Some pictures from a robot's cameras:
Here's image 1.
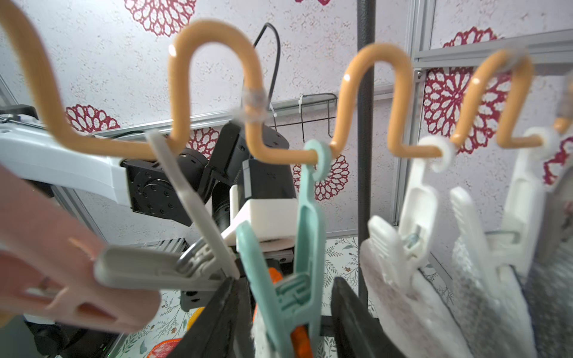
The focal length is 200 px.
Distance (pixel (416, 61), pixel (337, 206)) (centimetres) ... 41
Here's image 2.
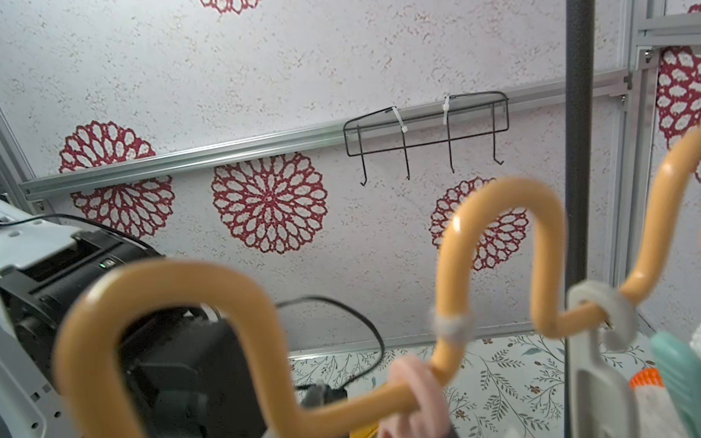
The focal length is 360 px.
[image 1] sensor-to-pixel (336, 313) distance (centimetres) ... 9
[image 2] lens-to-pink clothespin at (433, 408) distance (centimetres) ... 7
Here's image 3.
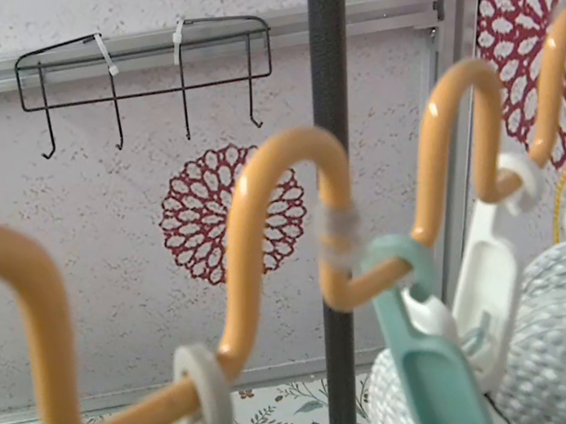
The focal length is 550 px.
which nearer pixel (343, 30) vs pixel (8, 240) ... pixel (8, 240)
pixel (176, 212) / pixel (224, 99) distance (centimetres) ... 14
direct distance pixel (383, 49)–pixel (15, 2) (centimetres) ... 38
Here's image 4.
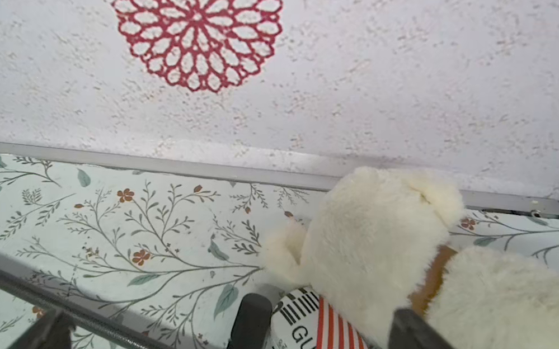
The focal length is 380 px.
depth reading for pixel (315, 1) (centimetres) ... 35
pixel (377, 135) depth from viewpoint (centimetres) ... 46
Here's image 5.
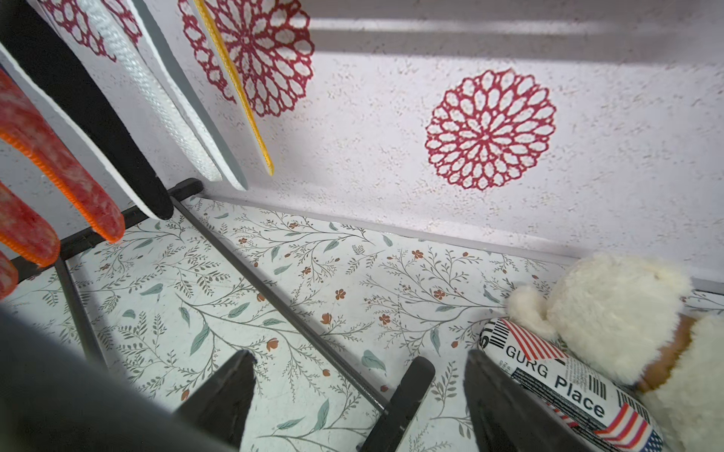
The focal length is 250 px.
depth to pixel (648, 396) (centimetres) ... 26
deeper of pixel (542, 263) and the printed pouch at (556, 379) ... pixel (542, 263)
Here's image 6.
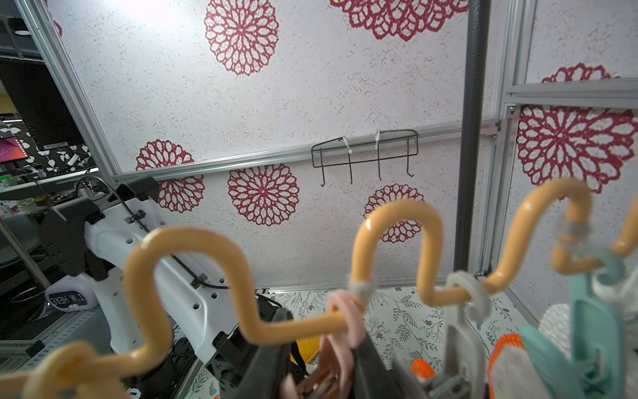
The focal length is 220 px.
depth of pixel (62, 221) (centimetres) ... 24
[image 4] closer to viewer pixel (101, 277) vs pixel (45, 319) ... pixel (45, 319)
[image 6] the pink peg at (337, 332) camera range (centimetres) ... 8
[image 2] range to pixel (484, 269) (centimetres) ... 66
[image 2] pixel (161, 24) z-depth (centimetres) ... 56
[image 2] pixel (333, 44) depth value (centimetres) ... 54
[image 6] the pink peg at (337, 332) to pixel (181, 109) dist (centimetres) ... 67
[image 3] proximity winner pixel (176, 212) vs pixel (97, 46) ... pixel (97, 46)
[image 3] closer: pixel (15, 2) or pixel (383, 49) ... pixel (15, 2)
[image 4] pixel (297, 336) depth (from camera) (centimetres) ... 31
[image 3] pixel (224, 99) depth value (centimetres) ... 58
